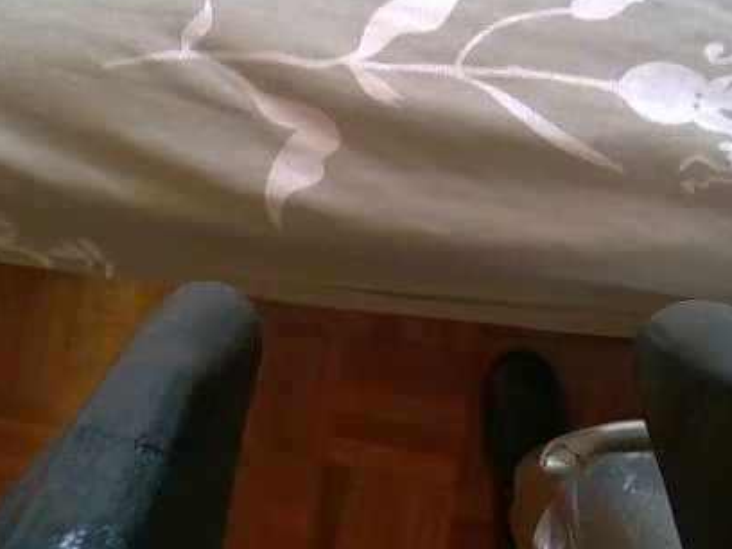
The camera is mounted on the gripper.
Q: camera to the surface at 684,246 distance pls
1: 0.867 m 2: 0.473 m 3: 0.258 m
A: 3
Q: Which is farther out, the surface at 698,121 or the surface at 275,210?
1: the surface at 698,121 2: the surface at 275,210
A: 2
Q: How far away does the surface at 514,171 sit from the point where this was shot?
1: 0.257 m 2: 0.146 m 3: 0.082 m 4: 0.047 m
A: 1
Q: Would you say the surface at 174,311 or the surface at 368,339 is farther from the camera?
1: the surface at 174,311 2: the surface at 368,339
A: 2
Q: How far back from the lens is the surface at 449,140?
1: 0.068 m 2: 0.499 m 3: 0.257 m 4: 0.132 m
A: 3
